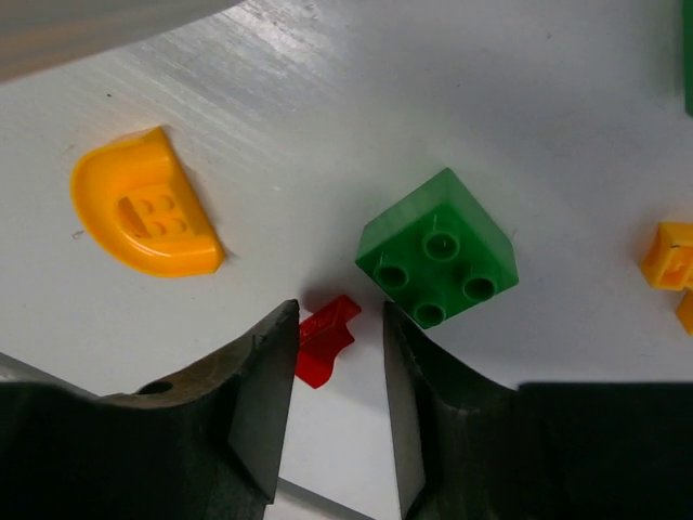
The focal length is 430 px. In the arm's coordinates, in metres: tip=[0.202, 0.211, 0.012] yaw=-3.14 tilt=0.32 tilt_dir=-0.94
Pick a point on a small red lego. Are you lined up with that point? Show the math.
Small red lego: pixel (325, 341)
Spot straight below the gripper: (340, 310)
Gap right in the image ≈ -0.003 m
Gap up in the image ≈ -0.005 m
Image right, in the arm's axes = (cos(yaw), sin(yaw)) = (cos(-3.14), sin(-3.14)) = (-1.000, -0.002)
Image up, in the arm's axes = (-sin(yaw), cos(yaw)) = (0.002, -1.000)
Move = gap right × image right + gap up × image up = -0.003 × (-1.000, -0.002) + (-0.005) × (0.002, -1.000) = (0.003, 0.005) m
Target = tip + move = (0.202, 0.211) + (0.003, 0.005) = (0.205, 0.216) m
Length of the move = √(0.003² + 0.005²) = 0.006 m
Lined up (within 0.02 m)? 0.006 < 0.02, so yes
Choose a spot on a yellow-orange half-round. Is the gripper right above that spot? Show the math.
Yellow-orange half-round: pixel (146, 217)
Spot straight below the gripper: (340, 310)
Gap right in the image ≈ -0.061 m
Gap up in the image ≈ 0.034 m
Image right, in the arm's axes = (cos(yaw), sin(yaw)) = (cos(-3.14), sin(-3.14)) = (-1.000, -0.002)
Image up, in the arm's axes = (-sin(yaw), cos(yaw)) = (0.002, -1.000)
Move = gap right × image right + gap up × image up = -0.061 × (-1.000, -0.002) + 0.034 × (0.002, -1.000) = (0.061, -0.034) m
Target = tip + move = (0.202, 0.211) + (0.061, -0.034) = (0.263, 0.177) m
Length of the move = √(0.061² + (-0.034)²) = 0.070 m
Lined up (within 0.02 m)? 0.070 ≥ 0.02, so no
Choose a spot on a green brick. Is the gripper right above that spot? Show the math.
Green brick: pixel (439, 263)
Spot straight below the gripper: (340, 310)
Gap right in the image ≈ 0.031 m
Gap up in the image ≈ 0.036 m
Image right, in the arm's axes = (cos(yaw), sin(yaw)) = (cos(-3.14), sin(-3.14)) = (-1.000, -0.002)
Image up, in the arm's axes = (-sin(yaw), cos(yaw)) = (0.002, -1.000)
Move = gap right × image right + gap up × image up = 0.031 × (-1.000, -0.002) + 0.036 × (0.002, -1.000) = (-0.031, -0.036) m
Target = tip + move = (0.202, 0.211) + (-0.031, -0.036) = (0.171, 0.175) m
Length of the move = √((-0.031)² + (-0.036)²) = 0.048 m
Lined up (within 0.02 m)? 0.048 ≥ 0.02, so no
